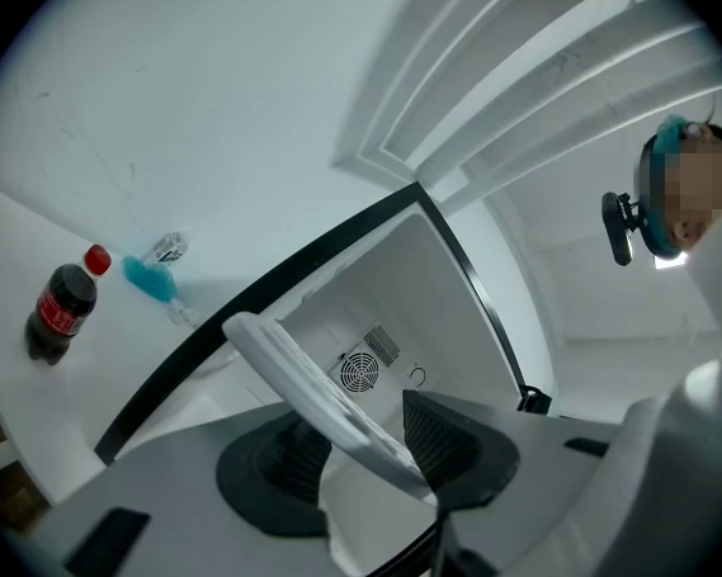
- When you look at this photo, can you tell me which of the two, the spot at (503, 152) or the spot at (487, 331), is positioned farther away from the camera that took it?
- the spot at (503, 152)
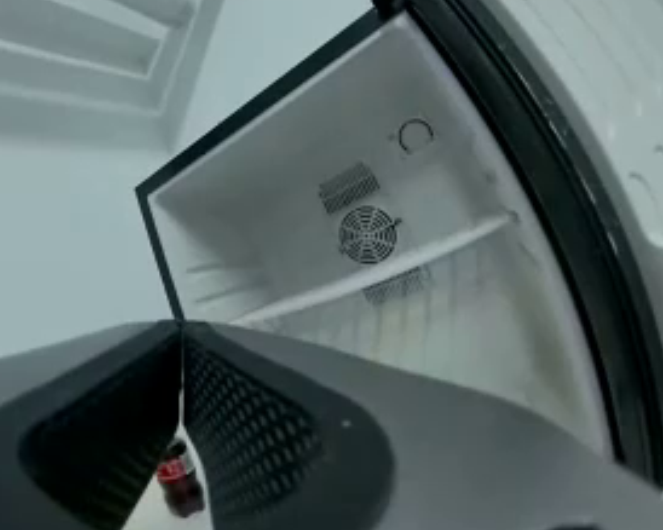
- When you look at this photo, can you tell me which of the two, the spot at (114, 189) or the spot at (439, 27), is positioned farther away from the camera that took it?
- the spot at (114, 189)
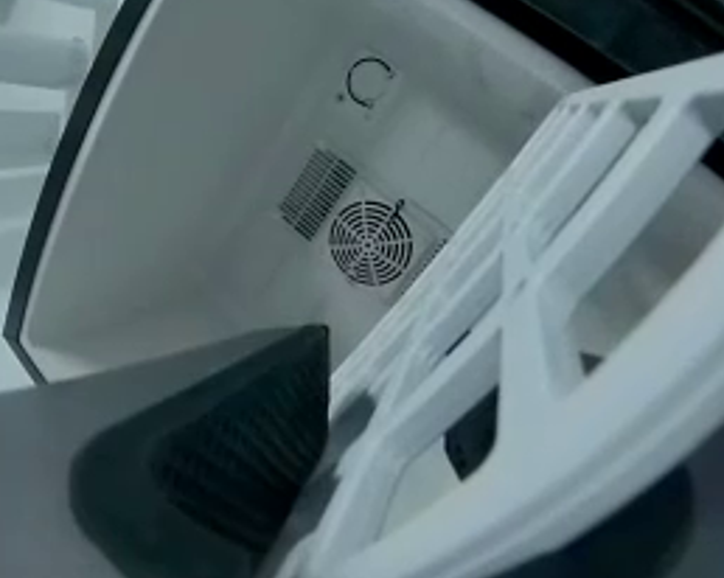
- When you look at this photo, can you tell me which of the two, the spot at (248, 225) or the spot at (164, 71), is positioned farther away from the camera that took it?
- the spot at (248, 225)
